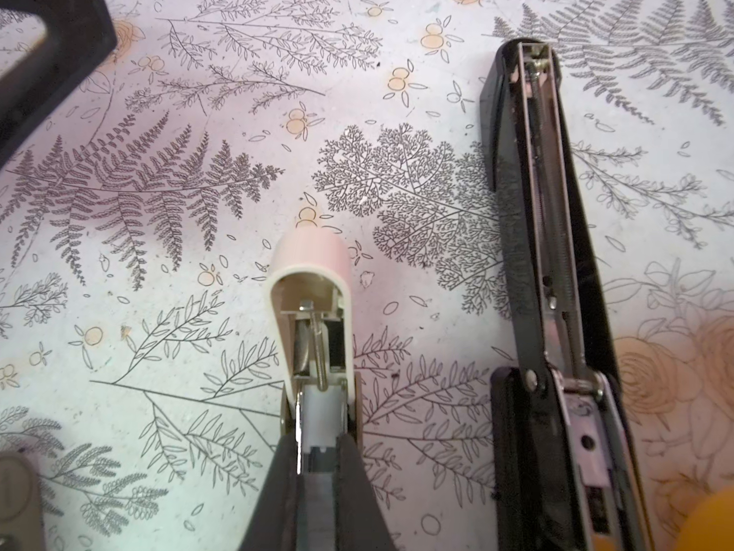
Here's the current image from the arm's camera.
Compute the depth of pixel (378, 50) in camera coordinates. Roughly 19.8cm.
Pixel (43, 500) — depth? I'd say 11.8cm.
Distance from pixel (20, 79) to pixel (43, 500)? About 14.4cm apart.
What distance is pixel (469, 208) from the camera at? Maybe 16.5cm.
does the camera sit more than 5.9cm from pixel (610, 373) yes
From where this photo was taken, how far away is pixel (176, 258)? Roughly 15.2cm from the viewpoint.
